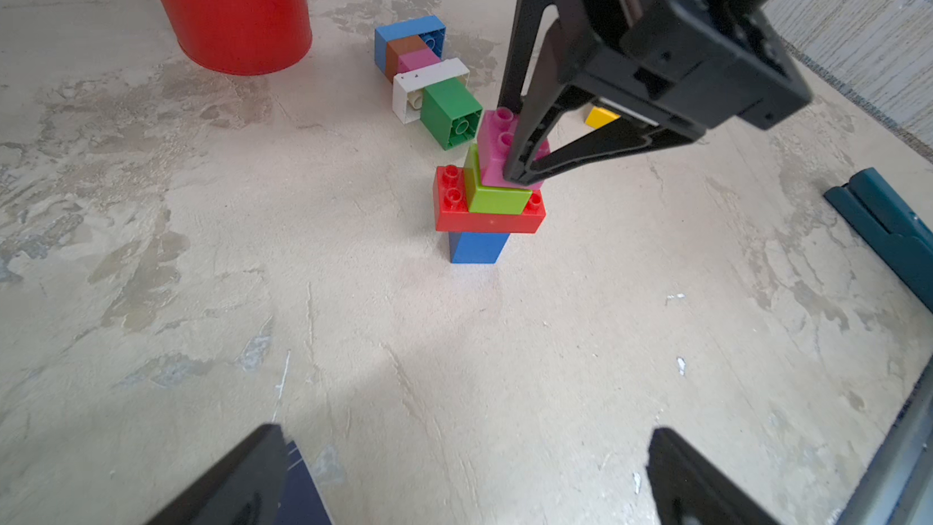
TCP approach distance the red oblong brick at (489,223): 131 mm
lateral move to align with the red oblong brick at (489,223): right: 8 mm
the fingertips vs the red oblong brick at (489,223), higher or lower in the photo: lower
